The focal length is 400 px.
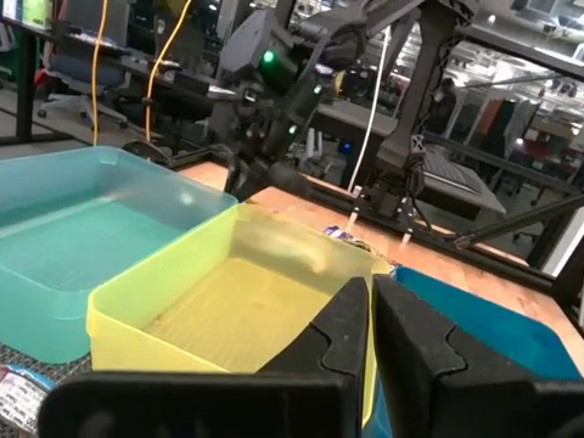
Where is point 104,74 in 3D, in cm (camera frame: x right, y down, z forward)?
(-110.8, -85.4, 241.4)

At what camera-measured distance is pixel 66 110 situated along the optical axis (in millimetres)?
3214

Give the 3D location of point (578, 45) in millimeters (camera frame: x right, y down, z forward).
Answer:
(2012, -1220, 2607)

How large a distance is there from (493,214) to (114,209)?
0.912 meters

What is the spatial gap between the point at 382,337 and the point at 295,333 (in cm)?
30.0

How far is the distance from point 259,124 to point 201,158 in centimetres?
35.4

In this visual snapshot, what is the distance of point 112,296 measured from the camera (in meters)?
0.262

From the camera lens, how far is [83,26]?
205.8 cm

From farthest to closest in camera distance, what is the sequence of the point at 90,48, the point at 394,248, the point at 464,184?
the point at 90,48 > the point at 464,184 > the point at 394,248

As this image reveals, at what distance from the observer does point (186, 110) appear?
7.034 ft

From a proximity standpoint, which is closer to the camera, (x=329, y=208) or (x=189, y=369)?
(x=189, y=369)

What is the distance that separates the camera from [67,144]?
2701 mm

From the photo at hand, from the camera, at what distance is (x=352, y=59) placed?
19.08 inches

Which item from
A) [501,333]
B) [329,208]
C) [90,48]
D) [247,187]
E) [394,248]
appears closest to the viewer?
[501,333]

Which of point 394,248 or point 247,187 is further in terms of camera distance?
point 394,248

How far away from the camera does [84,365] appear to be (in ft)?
0.913

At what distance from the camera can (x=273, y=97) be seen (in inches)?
18.61

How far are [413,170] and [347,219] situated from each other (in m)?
0.152

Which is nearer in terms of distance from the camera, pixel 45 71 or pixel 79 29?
pixel 79 29

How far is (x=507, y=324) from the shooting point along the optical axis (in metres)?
0.416

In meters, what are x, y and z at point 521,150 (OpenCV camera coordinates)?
(1.708, -0.513, 2.803)

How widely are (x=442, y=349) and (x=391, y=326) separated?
0.70 inches

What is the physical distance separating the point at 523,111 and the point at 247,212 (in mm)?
2963
